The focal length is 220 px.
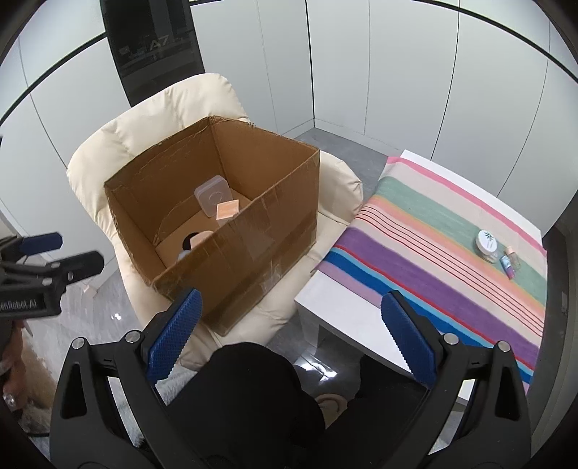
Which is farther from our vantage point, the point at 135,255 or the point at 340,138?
the point at 340,138

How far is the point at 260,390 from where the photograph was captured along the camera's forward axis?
0.714ft

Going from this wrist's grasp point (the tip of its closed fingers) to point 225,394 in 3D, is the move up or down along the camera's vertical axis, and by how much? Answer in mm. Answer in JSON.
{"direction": "down", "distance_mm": 156}

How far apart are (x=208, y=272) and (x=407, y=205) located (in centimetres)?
41.9

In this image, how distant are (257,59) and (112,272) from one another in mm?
1402

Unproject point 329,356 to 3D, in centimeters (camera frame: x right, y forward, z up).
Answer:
(13.6, 67.1, -44.9)

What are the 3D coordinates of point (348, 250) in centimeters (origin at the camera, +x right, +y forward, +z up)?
(10.4, 39.0, -4.0)

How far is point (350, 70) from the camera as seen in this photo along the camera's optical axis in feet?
3.432

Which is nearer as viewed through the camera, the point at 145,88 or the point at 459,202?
the point at 459,202

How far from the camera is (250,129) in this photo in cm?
36.8

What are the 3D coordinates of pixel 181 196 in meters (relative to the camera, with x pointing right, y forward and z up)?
(-0.260, 0.484, 0.075)

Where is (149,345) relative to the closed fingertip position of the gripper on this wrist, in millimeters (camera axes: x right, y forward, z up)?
(-52, -69, -6)

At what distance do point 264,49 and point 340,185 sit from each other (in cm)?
102.2

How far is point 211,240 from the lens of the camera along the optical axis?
0.215 m

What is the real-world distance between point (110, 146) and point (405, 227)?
2.289 ft

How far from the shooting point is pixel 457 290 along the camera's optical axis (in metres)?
0.312

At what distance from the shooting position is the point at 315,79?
1269 mm

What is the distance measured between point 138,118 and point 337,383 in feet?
3.243

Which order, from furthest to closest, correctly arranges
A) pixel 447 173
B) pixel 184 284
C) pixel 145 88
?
pixel 145 88 > pixel 447 173 > pixel 184 284

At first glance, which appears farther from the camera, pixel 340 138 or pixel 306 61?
pixel 340 138

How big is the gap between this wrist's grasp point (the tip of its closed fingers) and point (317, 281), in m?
0.243

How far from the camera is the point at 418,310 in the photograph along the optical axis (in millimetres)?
307

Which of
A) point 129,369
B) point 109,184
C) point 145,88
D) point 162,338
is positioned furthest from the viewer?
point 145,88

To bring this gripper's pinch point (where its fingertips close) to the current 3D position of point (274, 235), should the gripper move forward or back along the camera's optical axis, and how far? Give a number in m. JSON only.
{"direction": "forward", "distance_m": 0.178}

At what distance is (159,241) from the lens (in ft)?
1.566

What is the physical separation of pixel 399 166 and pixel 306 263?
0.359 metres

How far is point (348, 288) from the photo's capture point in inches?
13.69
